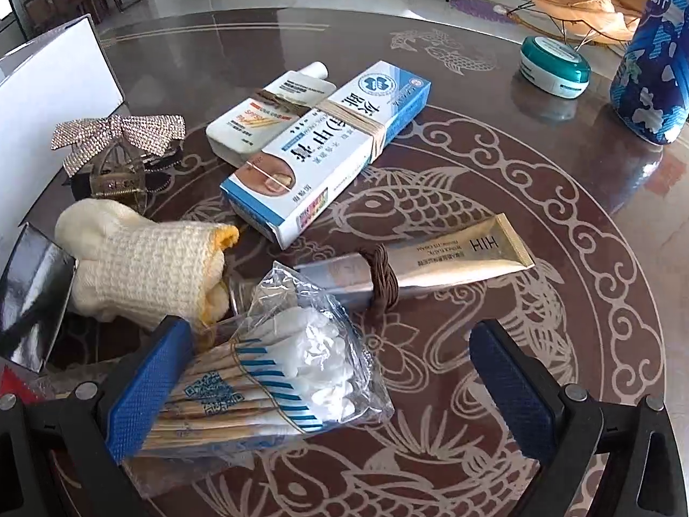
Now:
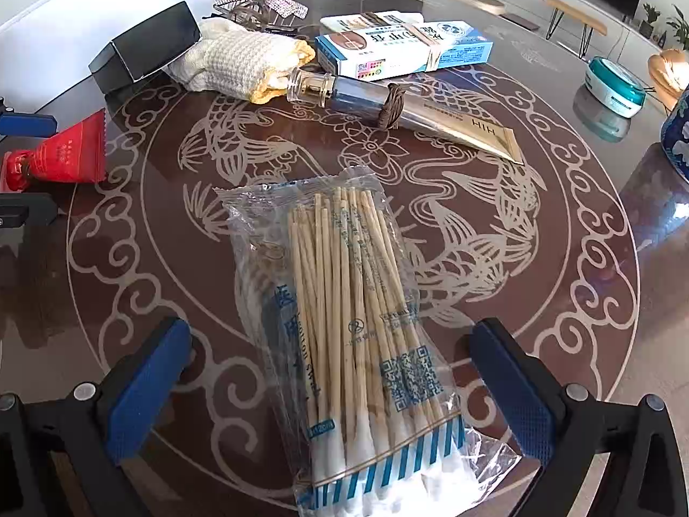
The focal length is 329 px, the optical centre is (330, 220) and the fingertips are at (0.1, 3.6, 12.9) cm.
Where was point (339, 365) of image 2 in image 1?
out of view
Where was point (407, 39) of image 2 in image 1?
[338, 134]
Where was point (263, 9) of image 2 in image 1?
[129, 151]
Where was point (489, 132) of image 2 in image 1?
[491, 245]
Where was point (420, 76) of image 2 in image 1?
[367, 174]
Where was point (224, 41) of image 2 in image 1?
[110, 264]
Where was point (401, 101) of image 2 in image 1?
[393, 278]
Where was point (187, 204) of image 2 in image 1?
[214, 505]
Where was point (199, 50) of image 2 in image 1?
[85, 284]
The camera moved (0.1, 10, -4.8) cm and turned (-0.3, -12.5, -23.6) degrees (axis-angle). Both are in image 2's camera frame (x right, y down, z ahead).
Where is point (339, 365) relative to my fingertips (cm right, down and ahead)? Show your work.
In image 1: out of view, so can't triangulate
Depth by eye ≈ 8.9 cm
Right of the camera ≈ 0.3 cm
Down from the camera ≈ 4.2 cm
From the fingertips = (right, down, depth) - fingertips = (0.3, 4.2, 8.9) - (0.1, 3.6, 12.9) = (0.2, 0.6, -4.0) cm
Would the fingertips close on that exact spot? maybe
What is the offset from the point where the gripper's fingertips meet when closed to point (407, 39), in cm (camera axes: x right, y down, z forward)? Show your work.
In image 1: (338, 134)
Lens distortion: too large to triangulate
Depth by eye ≈ 21.1 cm
Right of the camera ≈ 5.7 cm
Down from the camera ≈ -13.3 cm
From the fingertips = (right, down, depth) - fingertips = (5.7, -13.3, 21.1) - (0.1, 3.6, 12.9) = (5.6, -16.9, 8.2) cm
Would the fingertips close on that exact spot? no
